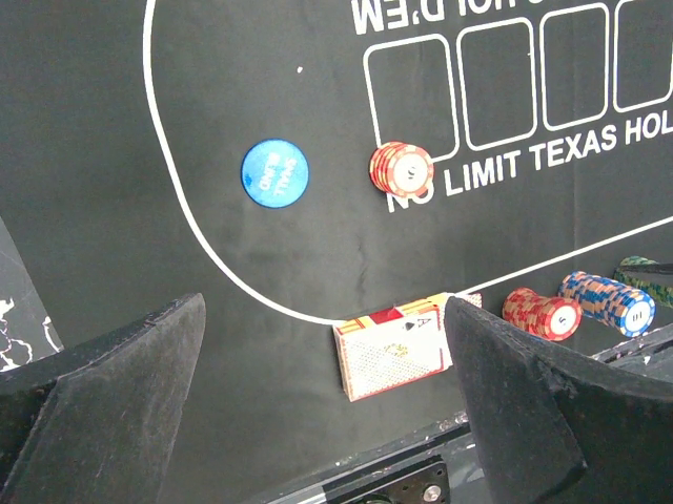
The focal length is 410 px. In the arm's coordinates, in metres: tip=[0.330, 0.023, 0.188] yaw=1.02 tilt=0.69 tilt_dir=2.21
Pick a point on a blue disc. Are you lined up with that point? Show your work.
Blue disc: at (274, 170)
Going straight down, the gripper lands at: (257, 225)
Gap right in the picture ≈ 0.014 m
Gap up in the picture ≈ 0.040 m
Picture right, in the arm's axes = (cos(yaw), sin(yaw)) = (cos(1.02), sin(1.02)) = (0.523, 0.852)
Picture up, in the arm's axes = (-sin(yaw), cos(yaw)) = (-0.852, 0.523)
Move = gap right × picture right + gap up × picture up = 0.014 × (0.523, 0.852) + 0.040 × (-0.852, 0.523) = (-0.027, 0.033) m
Goal = tip + move = (0.330, 0.023) + (-0.027, 0.033) = (0.303, 0.056) m
Length of the move = √((-0.027)² + 0.033²) = 0.043 m
Lined up (within 0.02 m)? 0.043 ≥ 0.02, so no
